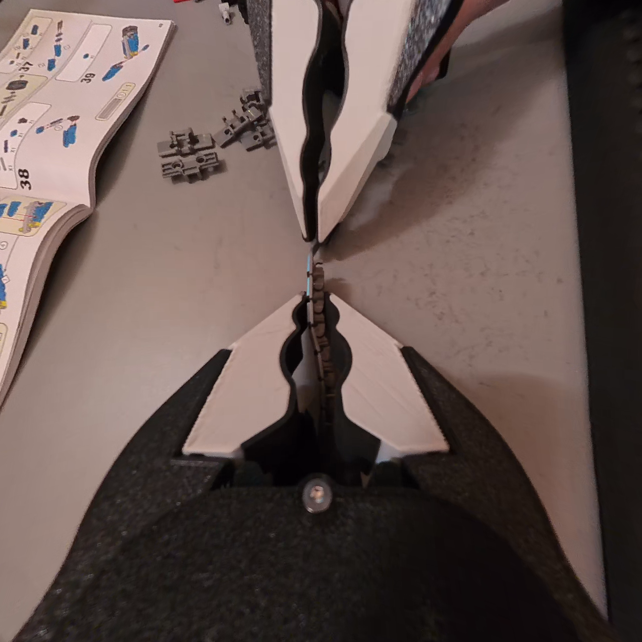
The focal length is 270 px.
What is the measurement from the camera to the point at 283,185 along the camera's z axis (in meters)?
0.185

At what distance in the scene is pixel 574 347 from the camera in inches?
6.01

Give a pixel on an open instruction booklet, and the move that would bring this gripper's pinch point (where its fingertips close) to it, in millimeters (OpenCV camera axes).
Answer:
[69, 104], offset (-179, -140, 40)

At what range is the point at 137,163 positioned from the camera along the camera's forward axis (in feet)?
0.624

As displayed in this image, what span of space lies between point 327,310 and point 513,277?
0.402ft

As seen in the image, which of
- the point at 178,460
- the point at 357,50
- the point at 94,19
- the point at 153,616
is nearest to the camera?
the point at 153,616

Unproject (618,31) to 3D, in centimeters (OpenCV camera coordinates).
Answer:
(21.0, -20.5, 19.1)

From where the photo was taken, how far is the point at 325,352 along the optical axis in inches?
5.37

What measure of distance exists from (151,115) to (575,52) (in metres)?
0.325

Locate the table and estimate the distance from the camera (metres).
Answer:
[201,268], 0.169 metres

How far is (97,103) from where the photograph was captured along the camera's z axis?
19.4 centimetres

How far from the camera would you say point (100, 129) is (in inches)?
7.17

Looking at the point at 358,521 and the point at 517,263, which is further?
the point at 517,263

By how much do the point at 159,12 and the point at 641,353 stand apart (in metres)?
0.423

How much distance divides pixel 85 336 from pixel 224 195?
122 mm

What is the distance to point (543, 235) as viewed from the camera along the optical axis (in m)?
0.172

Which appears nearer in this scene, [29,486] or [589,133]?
[29,486]

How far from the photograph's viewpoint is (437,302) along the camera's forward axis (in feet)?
0.529

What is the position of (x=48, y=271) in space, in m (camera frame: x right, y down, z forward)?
(-0.171, -0.031, 0.169)
